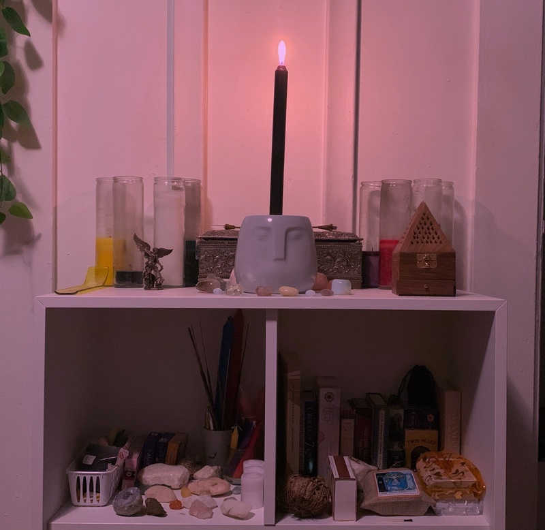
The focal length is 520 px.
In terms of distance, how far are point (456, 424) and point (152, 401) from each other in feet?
1.93

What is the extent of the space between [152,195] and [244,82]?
0.31m

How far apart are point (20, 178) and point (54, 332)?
1.30ft

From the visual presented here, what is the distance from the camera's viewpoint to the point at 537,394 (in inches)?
41.9

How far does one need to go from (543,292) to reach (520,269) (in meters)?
0.14

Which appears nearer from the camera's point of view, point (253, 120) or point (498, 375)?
point (498, 375)

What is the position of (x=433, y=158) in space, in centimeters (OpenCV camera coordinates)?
(33, -22, 107)

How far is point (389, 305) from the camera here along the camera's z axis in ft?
2.54

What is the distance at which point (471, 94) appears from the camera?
3.51ft

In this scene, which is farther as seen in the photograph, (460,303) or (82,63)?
(82,63)

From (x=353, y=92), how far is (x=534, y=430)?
782 millimetres

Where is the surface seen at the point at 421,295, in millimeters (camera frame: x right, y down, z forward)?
(236, 49, 825)

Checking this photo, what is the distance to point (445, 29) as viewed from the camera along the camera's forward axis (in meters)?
1.07

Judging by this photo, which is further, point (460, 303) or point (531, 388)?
point (531, 388)

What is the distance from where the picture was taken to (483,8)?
3.45 feet

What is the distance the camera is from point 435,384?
39.3 inches

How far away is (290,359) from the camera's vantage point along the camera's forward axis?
37.5 inches

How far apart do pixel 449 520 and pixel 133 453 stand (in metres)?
0.54

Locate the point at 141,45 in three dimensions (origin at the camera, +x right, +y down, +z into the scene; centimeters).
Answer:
(-27, -45, 107)

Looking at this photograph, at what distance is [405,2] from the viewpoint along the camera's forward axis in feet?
3.52

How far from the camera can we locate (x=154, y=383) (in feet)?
3.50
